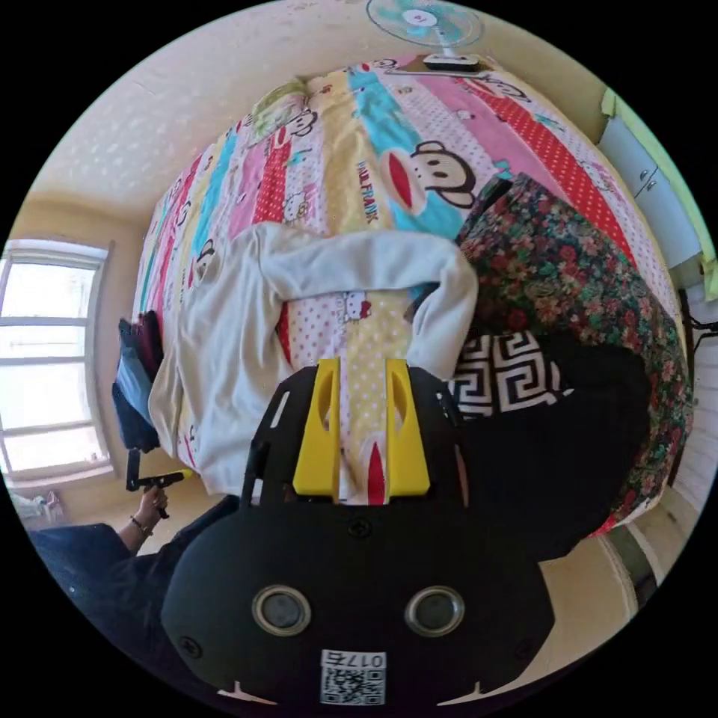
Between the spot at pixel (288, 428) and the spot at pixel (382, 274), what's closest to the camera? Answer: Should be the spot at pixel (288, 428).
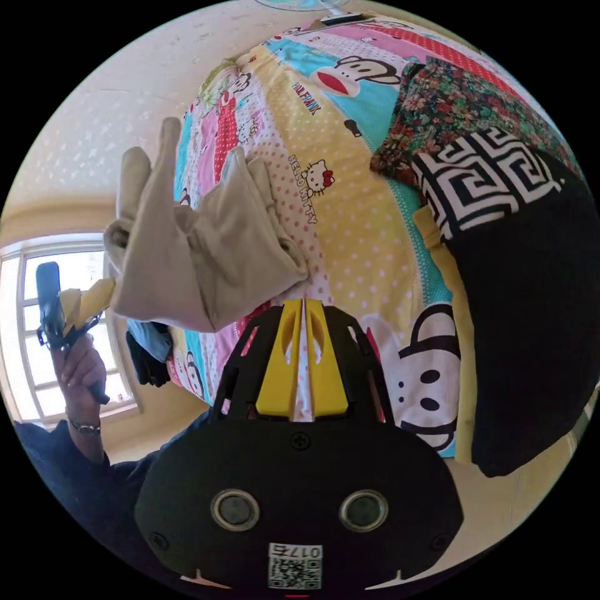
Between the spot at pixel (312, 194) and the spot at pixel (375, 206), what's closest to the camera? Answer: Should be the spot at pixel (375, 206).
